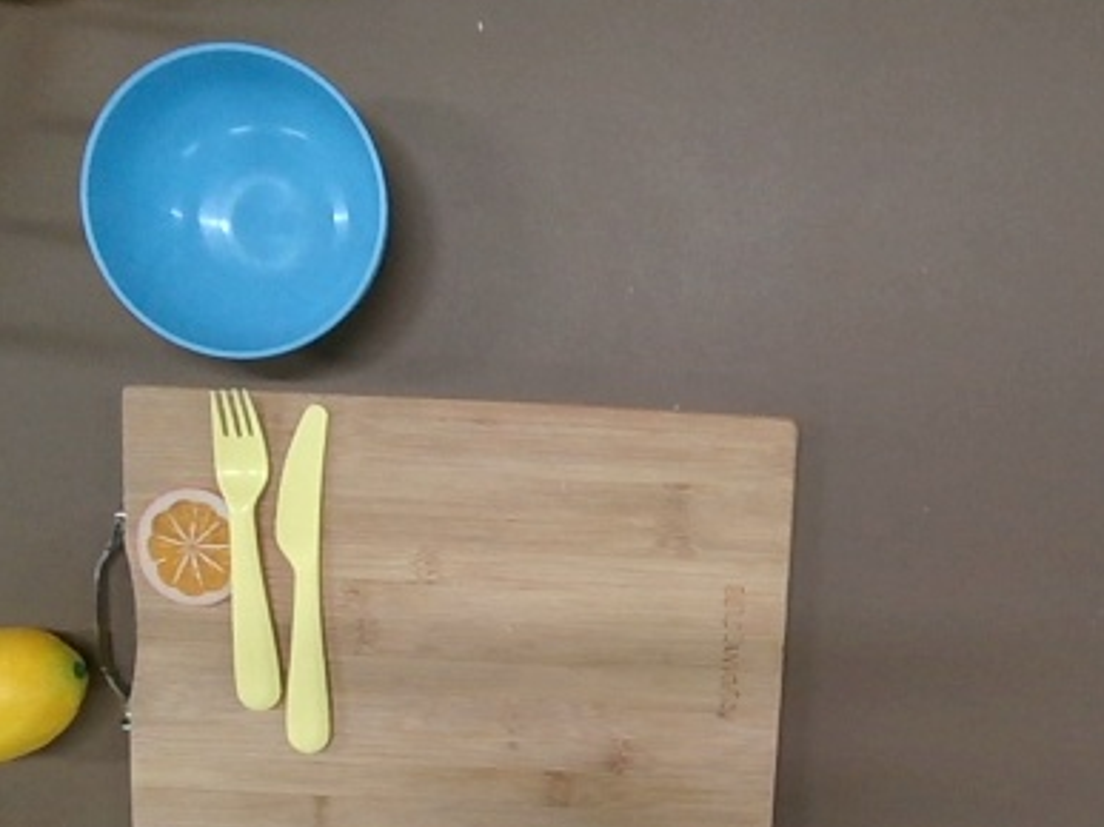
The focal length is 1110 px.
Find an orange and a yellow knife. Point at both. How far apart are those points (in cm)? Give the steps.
Orange: at (181, 543), depth ≈ 54.1 cm
Yellow knife: at (300, 480), depth ≈ 53.7 cm
Gap in the image plane ≈ 6.8 cm
Depth gap = 54.1 - 53.7 = 0.4 cm
Distance = sqrt(gap in the image plane^2 + depth gap^2) = sqrt(6.8^2 + 0.4^2) = 6.8 cm
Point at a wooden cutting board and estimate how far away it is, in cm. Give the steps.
Position in the image: (554, 580)
Edge pixels: (138, 616), (782, 650)
Size in pixels = sqrt((782 - 138)^2 + (650 - 616)^2) = 645 px
Real size ≈ 32.2 cm
Distance from the camera = focal length * real size / size in pixels = 1110 * 32.2 / 645 = 55.4 cm
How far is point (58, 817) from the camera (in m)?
0.57
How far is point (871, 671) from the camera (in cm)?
57.1
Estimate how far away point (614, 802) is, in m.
0.56
